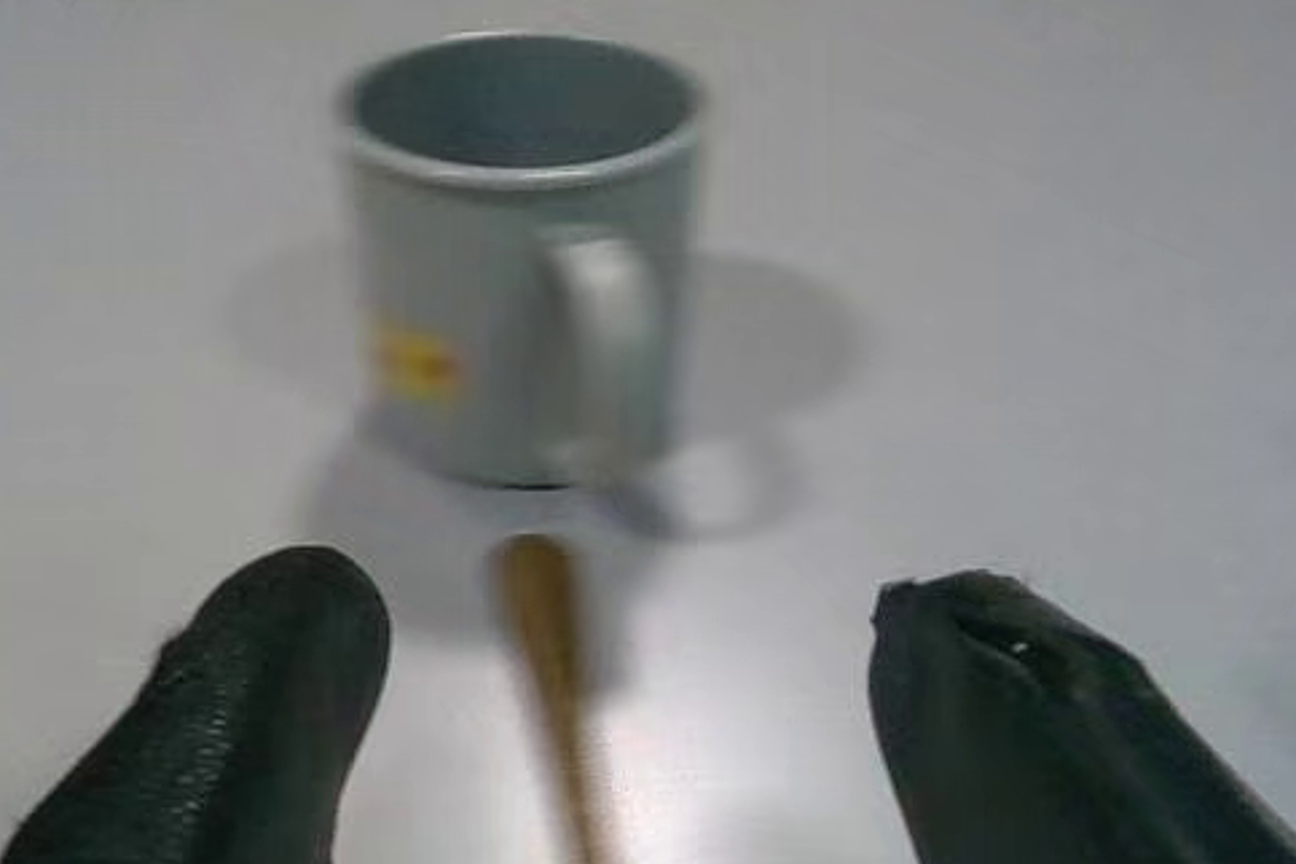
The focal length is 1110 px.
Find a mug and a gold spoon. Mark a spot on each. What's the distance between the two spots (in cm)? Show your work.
Mug: at (524, 242), depth ≈ 20.5 cm
Gold spoon: at (570, 779), depth ≈ 20.1 cm
Gap across the image ≈ 9.9 cm
Depth gap = 20.5 − 20.1 = 0.4 cm
Distance = √(gap across the image² + depth gap²) = √(9.9² + 0.4²) = 9.9 cm
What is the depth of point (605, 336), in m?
0.20
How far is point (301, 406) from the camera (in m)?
0.28
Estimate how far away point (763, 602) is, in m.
0.23
